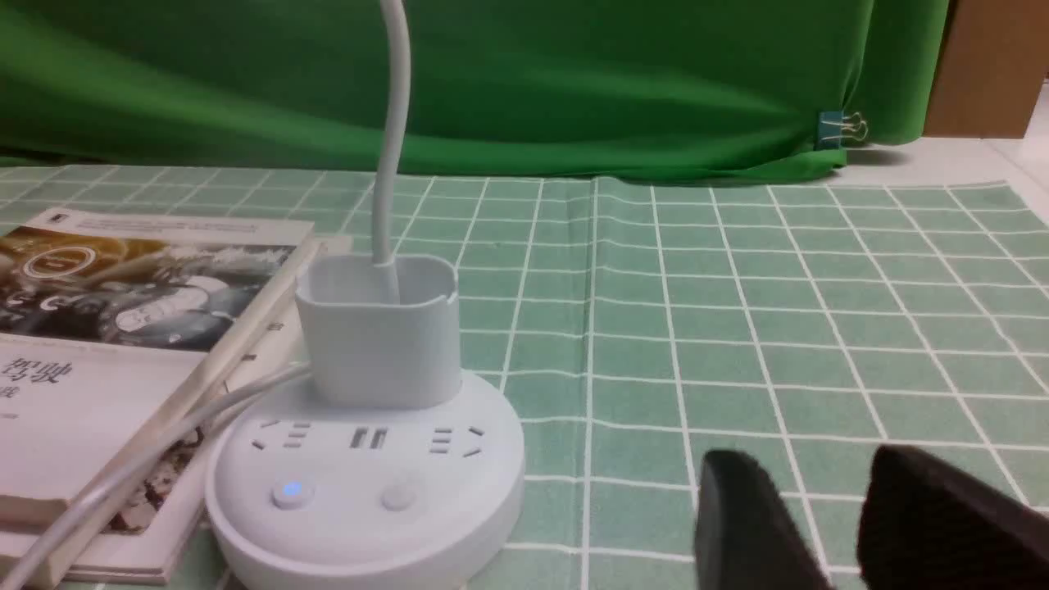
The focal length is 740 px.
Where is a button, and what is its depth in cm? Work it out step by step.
Position in the image: (292, 492)
Edge pixels: (272, 494), (313, 494)
Apparent size = 313 - 272 = 41 px
Actual size ≈ 1.6 cm
Distance = focal length × actual size / apparent size = 740 × 1.6 / 41 = 28.9 cm
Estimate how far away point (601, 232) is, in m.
0.57
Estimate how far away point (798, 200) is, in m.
0.63
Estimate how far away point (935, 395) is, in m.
0.41
